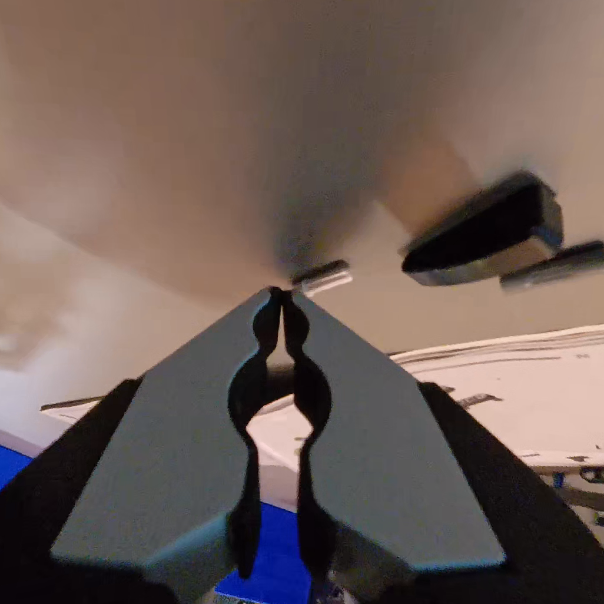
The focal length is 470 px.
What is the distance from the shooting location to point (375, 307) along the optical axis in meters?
0.16

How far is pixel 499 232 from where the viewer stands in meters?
0.11

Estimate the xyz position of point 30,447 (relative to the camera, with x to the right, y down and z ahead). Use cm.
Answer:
(-34.1, 18.5, 56.0)

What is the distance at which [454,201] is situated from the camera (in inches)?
4.55

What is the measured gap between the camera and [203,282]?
0.541 feet

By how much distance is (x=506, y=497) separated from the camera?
0.07 m

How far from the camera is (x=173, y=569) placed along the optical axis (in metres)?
0.06

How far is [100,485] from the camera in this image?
70 mm

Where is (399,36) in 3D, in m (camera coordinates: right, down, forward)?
(0.016, -0.045, 0.088)

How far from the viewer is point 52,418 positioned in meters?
0.38

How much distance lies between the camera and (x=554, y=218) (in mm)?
103
